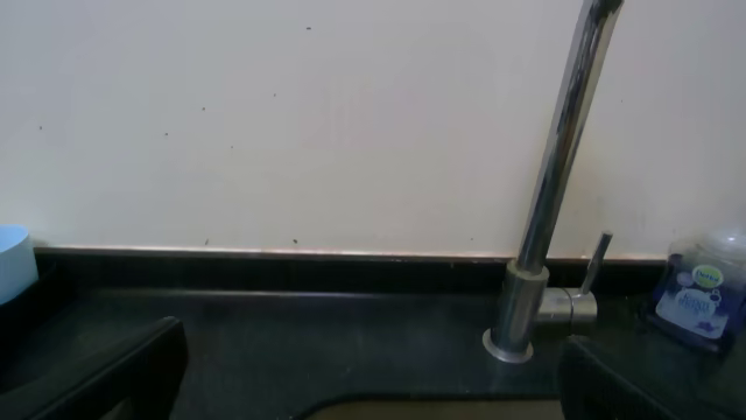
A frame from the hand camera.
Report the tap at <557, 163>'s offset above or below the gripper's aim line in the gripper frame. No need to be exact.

down 3 centimeters

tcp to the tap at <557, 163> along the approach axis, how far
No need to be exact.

approx. 21 centimeters

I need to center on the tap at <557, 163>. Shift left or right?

right

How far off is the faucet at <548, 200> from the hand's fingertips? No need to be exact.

approx. 26 centimeters

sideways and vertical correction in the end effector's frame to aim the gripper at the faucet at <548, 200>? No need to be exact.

right 14 centimeters; down 6 centimeters

